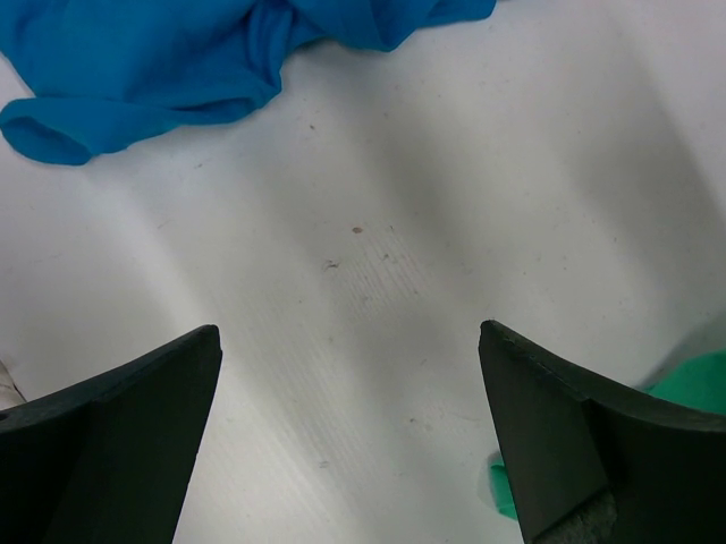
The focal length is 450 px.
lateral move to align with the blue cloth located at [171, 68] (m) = left 0.085
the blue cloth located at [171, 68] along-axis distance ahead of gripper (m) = 0.127
